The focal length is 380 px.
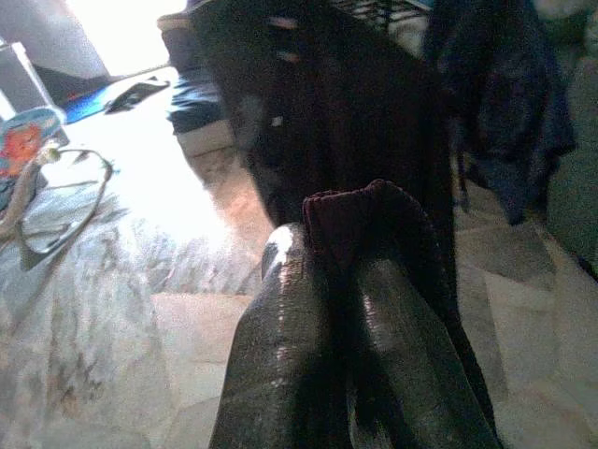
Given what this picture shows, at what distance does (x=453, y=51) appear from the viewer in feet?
1.445

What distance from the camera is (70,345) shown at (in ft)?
3.319

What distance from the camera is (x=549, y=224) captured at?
0.911m

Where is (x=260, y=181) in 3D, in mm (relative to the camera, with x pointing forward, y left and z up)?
(571, 65, 68)

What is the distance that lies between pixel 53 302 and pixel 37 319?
6.0 centimetres

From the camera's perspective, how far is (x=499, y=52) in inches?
16.70

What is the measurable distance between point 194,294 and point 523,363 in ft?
2.728

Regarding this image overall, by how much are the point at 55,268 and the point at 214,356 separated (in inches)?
28.13

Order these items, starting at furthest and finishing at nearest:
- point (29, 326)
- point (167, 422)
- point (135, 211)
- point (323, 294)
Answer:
point (135, 211), point (29, 326), point (167, 422), point (323, 294)

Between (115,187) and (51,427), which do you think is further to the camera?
(115,187)

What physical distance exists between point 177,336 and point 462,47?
2.932 feet

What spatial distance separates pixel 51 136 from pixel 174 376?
1.072 meters

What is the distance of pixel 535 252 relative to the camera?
0.988 metres

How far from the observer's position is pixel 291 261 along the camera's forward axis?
73 mm

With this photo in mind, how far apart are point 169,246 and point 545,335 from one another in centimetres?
106.7

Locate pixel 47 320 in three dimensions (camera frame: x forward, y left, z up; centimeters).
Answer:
(108.9, 74.6, -27.3)

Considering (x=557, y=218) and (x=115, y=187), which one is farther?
(x=115, y=187)

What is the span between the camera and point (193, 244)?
1212 mm

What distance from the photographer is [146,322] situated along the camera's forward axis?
1024 millimetres

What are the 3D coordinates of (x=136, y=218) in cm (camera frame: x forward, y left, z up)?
(136.4, 60.4, 2.8)

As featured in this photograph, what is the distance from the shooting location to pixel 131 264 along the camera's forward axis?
1.197m

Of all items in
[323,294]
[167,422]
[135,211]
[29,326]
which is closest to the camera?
[323,294]

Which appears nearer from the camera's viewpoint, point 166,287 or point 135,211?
point 166,287
